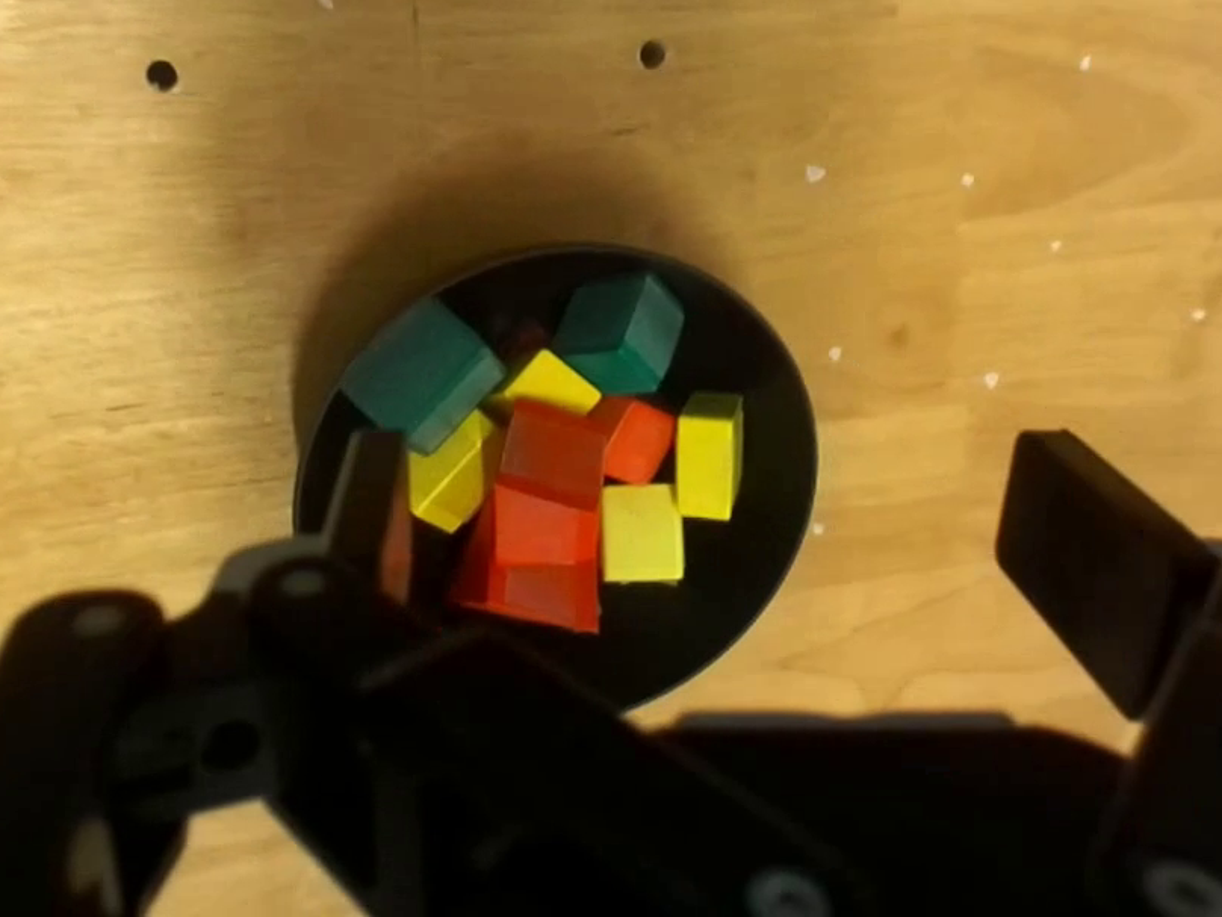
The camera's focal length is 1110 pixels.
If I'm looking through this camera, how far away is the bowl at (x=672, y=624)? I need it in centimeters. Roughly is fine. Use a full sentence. Looking through the camera, the bowl at (x=672, y=624) is about 40 centimeters away.
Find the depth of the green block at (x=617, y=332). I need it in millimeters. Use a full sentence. The distance between the lens and the green block at (x=617, y=332) is 357 millimeters.
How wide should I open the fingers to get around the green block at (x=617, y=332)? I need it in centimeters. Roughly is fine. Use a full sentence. A gripper closing on the green block at (x=617, y=332) needs an opening of about 4 centimeters.
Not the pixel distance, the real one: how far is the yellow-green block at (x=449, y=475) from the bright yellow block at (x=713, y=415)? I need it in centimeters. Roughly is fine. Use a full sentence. The distance of the yellow-green block at (x=449, y=475) from the bright yellow block at (x=713, y=415) is about 9 centimeters.
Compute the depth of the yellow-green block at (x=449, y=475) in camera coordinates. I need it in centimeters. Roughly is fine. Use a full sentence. The yellow-green block at (x=449, y=475) has a depth from the camera of 37 centimeters.
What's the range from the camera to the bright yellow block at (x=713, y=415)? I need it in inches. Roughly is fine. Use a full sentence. The distance from the camera to the bright yellow block at (x=713, y=415) is 15 inches.
